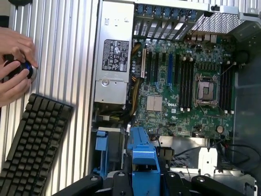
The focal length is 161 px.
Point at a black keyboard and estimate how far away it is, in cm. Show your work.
Position in the image: (32, 143)
Edge pixels: (12, 142), (54, 158)
Size in pixels = sqrt((54 - 12)^2 + (158 - 142)^2) = 45 px
Real size: about 12.0 cm
Distance from the camera = focal length * real size / size in pixels = 161 * 12.0 / 45 = 42.9 cm
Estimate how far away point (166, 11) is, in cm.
35.5
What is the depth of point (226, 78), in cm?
49.0
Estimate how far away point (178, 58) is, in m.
0.479
